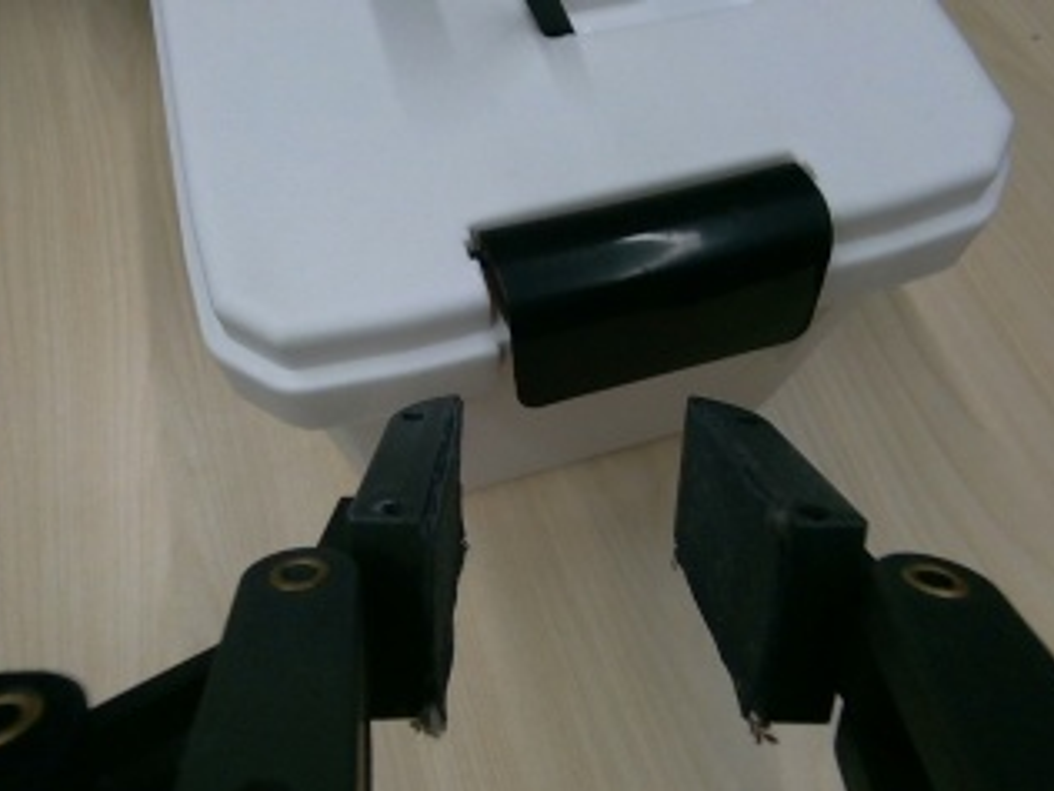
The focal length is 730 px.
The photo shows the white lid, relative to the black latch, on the left.
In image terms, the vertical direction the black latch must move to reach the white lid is up.
